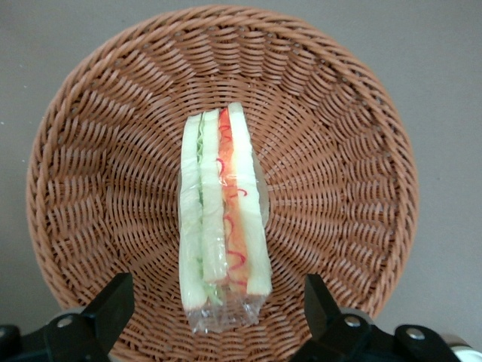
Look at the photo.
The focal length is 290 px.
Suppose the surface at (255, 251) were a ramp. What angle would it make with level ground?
around 43 deg
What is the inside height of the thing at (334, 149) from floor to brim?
around 4.8 centimetres
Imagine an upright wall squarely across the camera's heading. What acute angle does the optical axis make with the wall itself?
around 7 deg
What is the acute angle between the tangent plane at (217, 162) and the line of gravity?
around 47 deg
